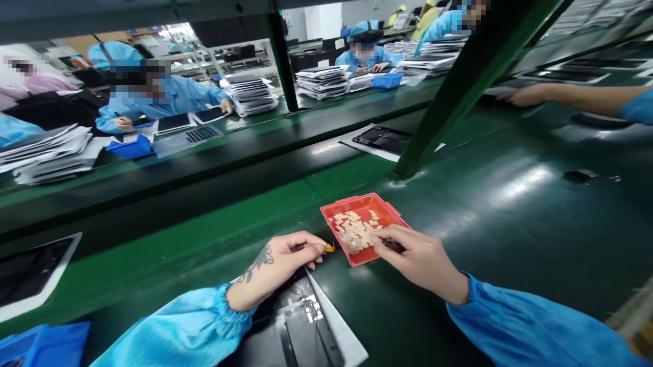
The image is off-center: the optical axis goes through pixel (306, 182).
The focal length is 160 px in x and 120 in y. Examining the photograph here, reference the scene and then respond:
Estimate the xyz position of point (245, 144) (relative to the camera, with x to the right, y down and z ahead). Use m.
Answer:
(-0.343, -0.284, 0.909)

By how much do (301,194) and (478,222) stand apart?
1.265 feet

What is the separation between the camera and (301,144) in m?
0.604

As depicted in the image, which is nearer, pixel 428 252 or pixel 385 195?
pixel 428 252

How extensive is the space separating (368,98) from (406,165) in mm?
824

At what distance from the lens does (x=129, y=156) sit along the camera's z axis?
0.703m

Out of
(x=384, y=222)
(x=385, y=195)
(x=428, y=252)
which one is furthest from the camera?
(x=385, y=195)

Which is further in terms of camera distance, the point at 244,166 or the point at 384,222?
the point at 244,166

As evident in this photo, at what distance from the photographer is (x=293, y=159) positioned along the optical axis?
0.555m

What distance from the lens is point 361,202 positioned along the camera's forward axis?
1.251 feet

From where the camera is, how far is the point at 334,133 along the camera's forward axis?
0.623 meters

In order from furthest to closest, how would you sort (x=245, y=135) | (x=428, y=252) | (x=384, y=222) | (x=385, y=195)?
(x=245, y=135), (x=385, y=195), (x=384, y=222), (x=428, y=252)

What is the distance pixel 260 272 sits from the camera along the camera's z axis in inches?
7.36

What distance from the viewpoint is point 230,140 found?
32.75 inches

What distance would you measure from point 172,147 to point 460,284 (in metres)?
1.022

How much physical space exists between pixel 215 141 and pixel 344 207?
0.750 meters

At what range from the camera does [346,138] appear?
0.608 m

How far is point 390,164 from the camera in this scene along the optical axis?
1.566 feet

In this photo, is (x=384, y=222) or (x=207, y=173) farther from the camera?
(x=207, y=173)

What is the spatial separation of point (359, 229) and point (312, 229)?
0.097m

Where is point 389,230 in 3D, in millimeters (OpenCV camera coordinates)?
(115, 89, 224)

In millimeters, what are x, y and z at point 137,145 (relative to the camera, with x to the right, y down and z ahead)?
(-737, -214, 704)

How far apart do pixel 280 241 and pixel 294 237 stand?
0.79 inches
